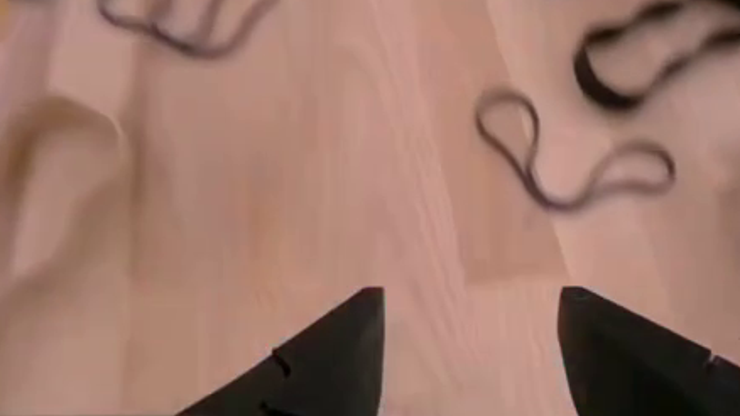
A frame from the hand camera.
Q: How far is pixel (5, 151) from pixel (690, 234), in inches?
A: ~13 inches
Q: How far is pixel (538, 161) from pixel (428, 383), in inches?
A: ~5 inches
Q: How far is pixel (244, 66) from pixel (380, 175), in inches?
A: ~4 inches
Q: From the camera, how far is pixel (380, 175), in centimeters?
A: I'd estimate 26 centimeters.
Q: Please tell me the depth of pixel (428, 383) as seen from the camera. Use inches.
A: Depth: 9 inches.
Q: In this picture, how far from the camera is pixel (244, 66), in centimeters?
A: The camera is 29 centimeters from pixel (244, 66).
